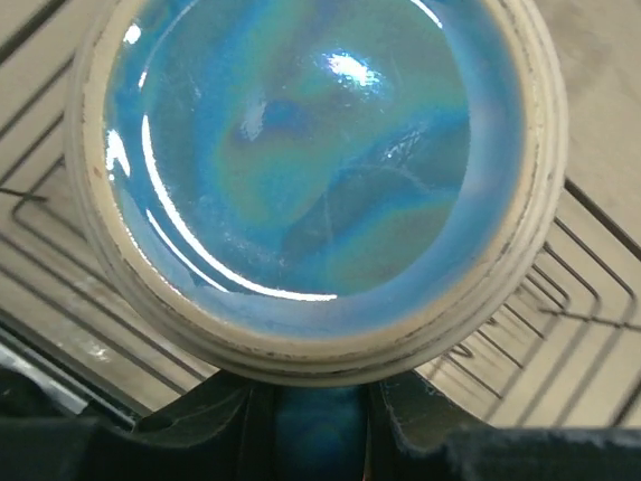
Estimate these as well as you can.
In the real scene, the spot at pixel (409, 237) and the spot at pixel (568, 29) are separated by 43.3 centimetres, point to point.
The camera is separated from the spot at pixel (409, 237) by 9.0 centimetres.
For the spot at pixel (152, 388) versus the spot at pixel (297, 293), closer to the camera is the spot at pixel (297, 293).
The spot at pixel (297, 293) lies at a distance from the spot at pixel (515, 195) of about 4.3 centimetres.
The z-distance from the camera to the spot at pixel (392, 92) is 9.2 centimetres.
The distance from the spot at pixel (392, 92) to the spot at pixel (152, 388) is 32.5 centimetres.
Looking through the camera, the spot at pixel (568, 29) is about 42.0 centimetres away.
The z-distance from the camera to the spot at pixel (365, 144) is 9.2 centimetres.
